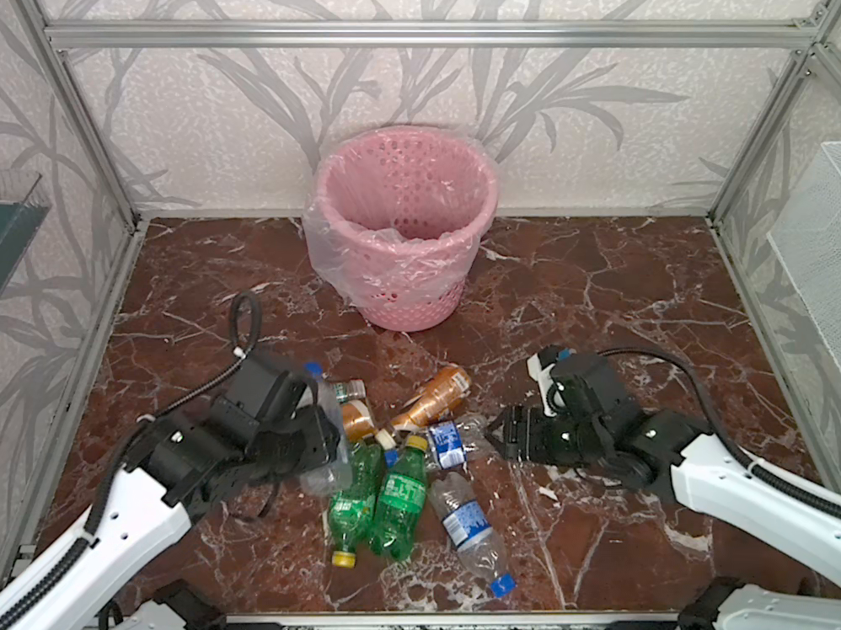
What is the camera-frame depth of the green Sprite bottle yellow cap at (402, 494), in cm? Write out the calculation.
Edges: (391, 557), (414, 432)
Physical size ≈ 16.6 cm
Size in pixels = √((414 - 391)² + (557 - 432)²) = 127 px
Focal length ≈ 620 px
Depth = focal length · physical size / size in pixels = 620 · 16.6 / 127 = 81.0 cm
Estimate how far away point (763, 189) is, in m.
1.16
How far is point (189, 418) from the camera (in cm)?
54.1
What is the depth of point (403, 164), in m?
1.06
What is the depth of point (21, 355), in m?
0.94
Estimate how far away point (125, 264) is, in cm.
120.0
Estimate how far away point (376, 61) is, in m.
1.03
